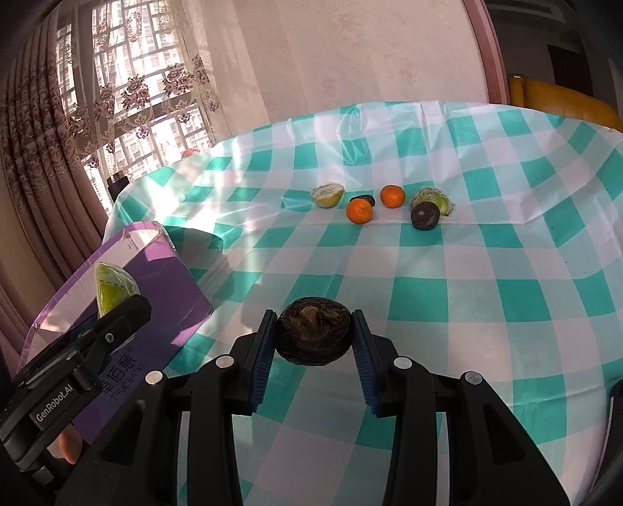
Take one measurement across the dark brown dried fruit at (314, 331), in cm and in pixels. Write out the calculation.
Physical span ≈ 3.5 cm
Edge pixels: (314, 296), (314, 366)
Span in pixels = 366 − 296 = 70 px
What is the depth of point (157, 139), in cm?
107.4
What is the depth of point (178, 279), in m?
0.234
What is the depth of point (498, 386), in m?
0.121
